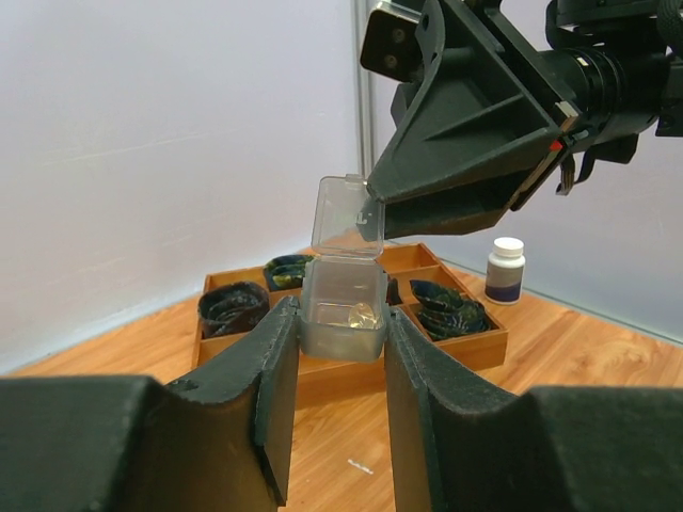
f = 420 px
Width of the bottle please. [cm] Format: JSON
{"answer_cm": 5}
Tell me the width of the small box at (345,308) in the real world. [cm] Format: JSON
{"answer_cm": 3}
